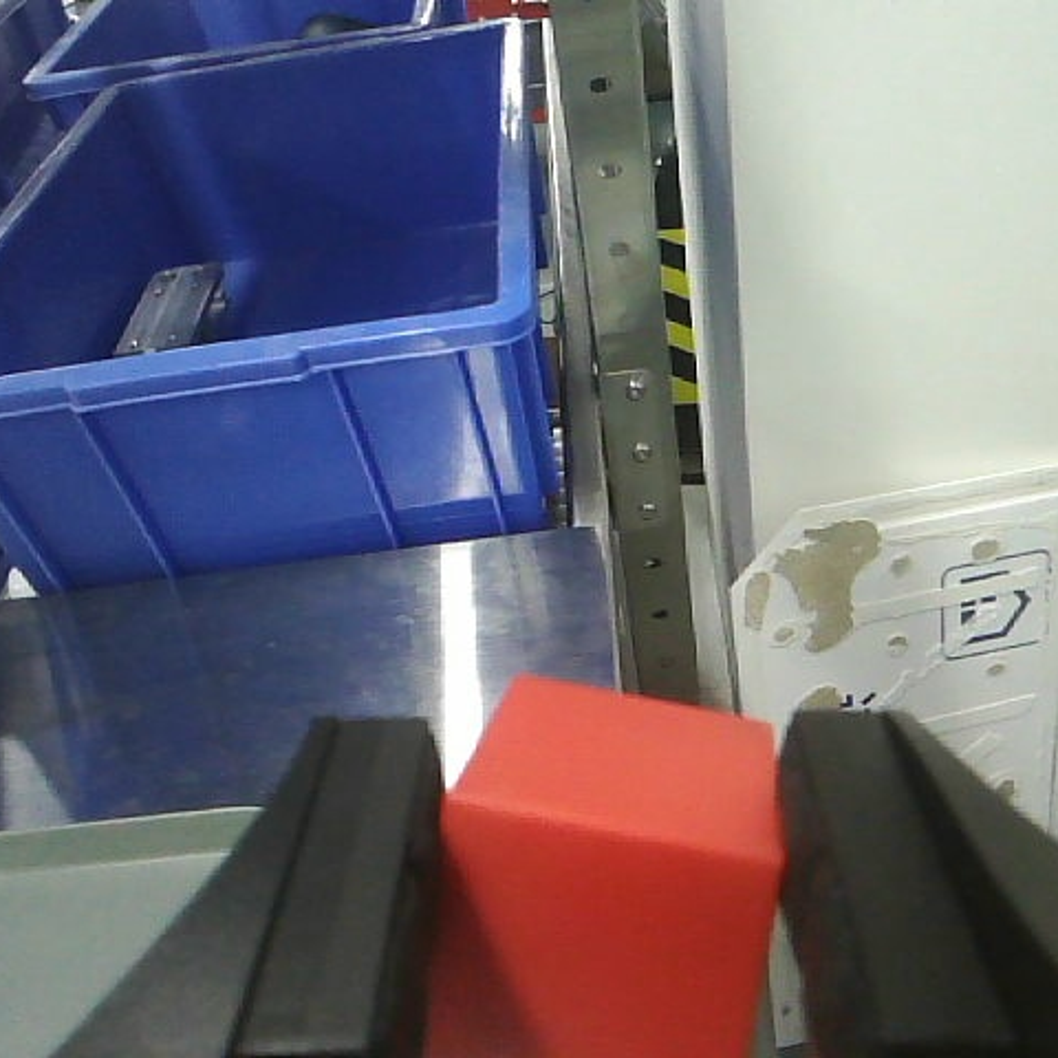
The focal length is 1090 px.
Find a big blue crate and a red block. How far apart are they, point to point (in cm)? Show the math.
Big blue crate: at (366, 417), depth ≈ 61.1 cm
Red block: at (616, 849), depth ≈ 9.2 cm
Gap in the image plane ≈ 15.4 cm
Depth gap = 61.1 − 9.2 = 51.9 cm
Total distance = √(gap in the image plane² + depth gap²) = √(15.4² + 51.9²) = 54.1 cm
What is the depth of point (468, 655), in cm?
56.4
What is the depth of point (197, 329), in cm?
83.3
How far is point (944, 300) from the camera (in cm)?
84.1
